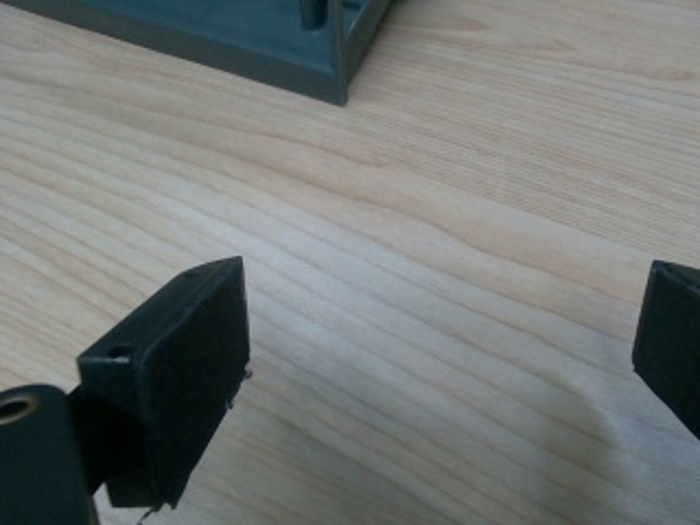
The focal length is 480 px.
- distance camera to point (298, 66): 168mm
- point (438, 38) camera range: 194mm
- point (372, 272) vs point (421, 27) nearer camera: point (372, 272)
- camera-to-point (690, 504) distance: 92mm
